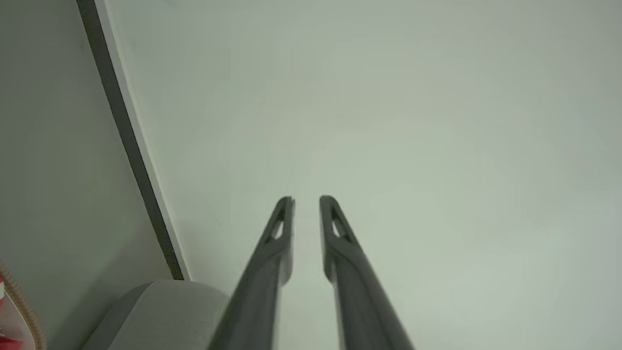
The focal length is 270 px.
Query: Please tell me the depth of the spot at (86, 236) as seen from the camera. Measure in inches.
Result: 22.0 in
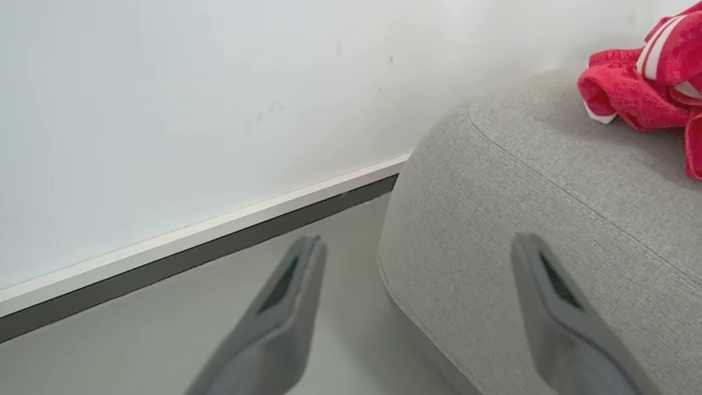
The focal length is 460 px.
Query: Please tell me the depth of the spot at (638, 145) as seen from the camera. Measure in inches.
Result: 14.2 in
